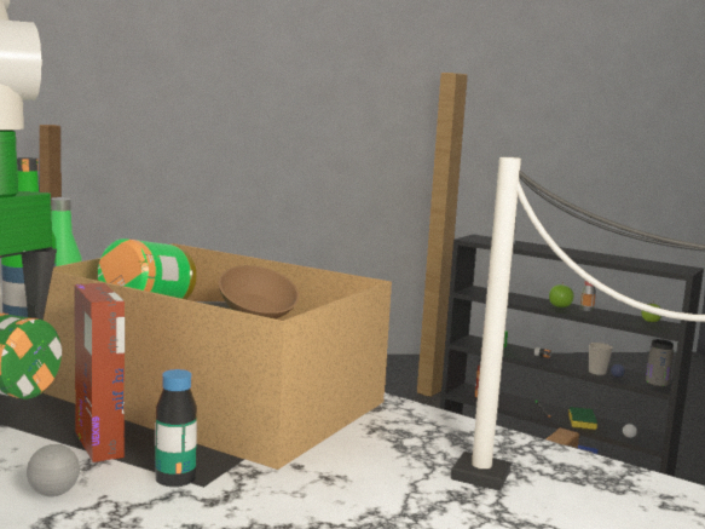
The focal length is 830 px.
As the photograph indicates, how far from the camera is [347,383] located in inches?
41.14

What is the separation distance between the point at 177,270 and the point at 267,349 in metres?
0.242

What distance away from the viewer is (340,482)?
35.82 inches

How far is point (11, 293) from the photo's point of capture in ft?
3.827

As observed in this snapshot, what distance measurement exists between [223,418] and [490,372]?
1.006 ft

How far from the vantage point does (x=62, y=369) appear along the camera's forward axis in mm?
1076

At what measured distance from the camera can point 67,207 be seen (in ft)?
4.168

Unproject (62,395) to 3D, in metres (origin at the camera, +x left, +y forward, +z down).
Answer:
(0.383, 1.084, 0.172)

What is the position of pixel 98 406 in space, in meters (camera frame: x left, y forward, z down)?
(0.278, 0.902, 0.155)

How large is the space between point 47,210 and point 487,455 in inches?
21.73

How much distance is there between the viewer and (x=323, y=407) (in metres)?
0.998

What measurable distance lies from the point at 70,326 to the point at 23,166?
0.845 ft

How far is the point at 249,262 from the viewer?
121.9 cm

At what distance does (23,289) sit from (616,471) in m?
0.819

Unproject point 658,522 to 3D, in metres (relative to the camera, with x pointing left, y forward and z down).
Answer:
(-0.313, 0.872, 0.264)

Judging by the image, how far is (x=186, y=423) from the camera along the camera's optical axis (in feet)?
2.825

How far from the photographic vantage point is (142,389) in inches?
39.76
